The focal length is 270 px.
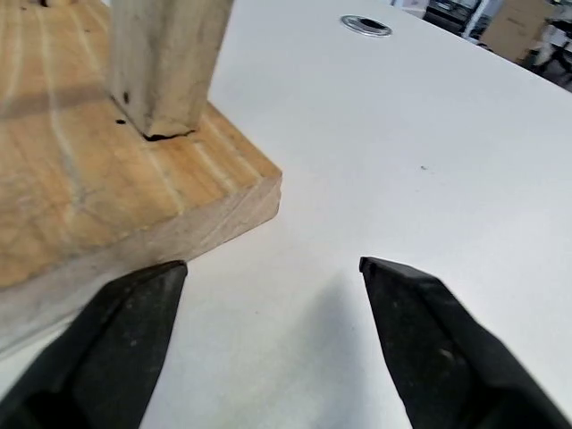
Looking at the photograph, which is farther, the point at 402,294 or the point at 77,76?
the point at 77,76

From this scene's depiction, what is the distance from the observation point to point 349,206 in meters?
0.145

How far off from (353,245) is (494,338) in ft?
0.252

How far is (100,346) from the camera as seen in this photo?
0.057 metres

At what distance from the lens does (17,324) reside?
77mm

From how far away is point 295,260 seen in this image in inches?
4.70

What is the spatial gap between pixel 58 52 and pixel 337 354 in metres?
0.200

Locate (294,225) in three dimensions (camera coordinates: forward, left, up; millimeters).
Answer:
(131, -6, 6)

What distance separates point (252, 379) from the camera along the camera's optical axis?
3.55 inches

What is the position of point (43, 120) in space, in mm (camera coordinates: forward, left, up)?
(104, 92, 46)

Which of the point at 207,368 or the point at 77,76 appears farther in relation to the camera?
the point at 77,76

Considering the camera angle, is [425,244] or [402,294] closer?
[402,294]

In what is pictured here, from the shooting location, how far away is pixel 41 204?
3.20 inches

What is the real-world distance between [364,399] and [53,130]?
149 mm

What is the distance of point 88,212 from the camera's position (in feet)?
0.271

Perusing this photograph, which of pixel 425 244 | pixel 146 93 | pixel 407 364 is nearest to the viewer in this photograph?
pixel 407 364

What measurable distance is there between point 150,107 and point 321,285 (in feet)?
0.313

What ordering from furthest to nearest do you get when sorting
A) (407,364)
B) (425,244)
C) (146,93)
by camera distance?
(425,244) > (146,93) > (407,364)

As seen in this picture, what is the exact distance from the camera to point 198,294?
0.104m

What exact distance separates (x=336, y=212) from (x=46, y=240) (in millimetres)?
116

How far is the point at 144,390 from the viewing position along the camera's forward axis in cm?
7.1

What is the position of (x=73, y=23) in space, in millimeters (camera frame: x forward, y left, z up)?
(163, 128, 132)

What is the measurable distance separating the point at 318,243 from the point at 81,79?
0.135 metres
